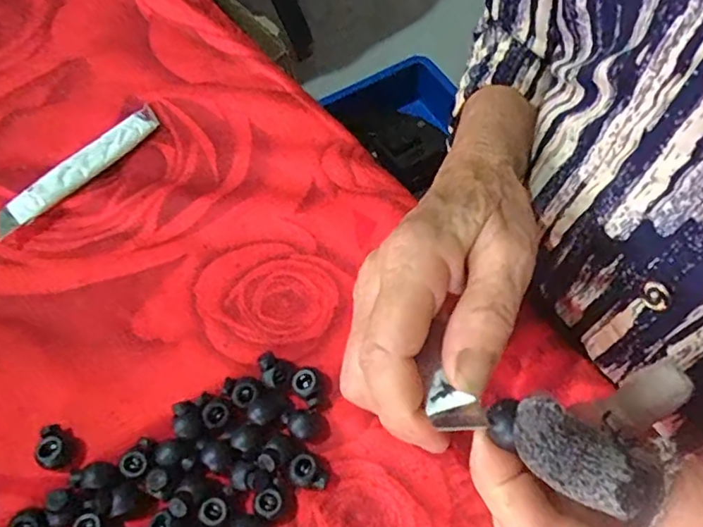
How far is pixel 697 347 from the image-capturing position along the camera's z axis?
20.9 centimetres

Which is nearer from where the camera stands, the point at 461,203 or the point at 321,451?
the point at 461,203

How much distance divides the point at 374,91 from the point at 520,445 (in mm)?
611

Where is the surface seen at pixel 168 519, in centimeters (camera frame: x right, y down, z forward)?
(-7.8, 10.9, 24.5)

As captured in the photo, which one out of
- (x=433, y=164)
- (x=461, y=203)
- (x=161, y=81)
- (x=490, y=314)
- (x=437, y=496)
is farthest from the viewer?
(x=433, y=164)

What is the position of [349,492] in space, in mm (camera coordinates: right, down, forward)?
(-1, 104, 257)

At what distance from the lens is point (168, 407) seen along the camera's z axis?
0.272 meters

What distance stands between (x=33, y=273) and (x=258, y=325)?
0.424 feet

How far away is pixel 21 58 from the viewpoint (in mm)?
390

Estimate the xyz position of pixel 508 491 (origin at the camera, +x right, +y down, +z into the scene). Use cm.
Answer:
(4.9, 7.1, 17.4)

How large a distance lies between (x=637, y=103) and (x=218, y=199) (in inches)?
8.53

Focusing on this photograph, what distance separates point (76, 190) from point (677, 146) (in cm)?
30.5

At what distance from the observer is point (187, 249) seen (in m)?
0.312

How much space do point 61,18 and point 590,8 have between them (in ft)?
1.170

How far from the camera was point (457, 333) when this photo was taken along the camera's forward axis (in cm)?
19.3

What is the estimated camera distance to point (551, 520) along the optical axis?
0.553ft

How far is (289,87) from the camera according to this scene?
36.9cm

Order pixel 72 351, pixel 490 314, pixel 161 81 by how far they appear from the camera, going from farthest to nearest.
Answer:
pixel 161 81 > pixel 72 351 > pixel 490 314

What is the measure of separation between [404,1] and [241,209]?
169.7cm

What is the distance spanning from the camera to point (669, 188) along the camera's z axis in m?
0.196

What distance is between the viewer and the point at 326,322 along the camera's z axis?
0.955ft

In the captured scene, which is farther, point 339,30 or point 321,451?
point 339,30

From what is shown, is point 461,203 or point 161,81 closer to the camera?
point 461,203
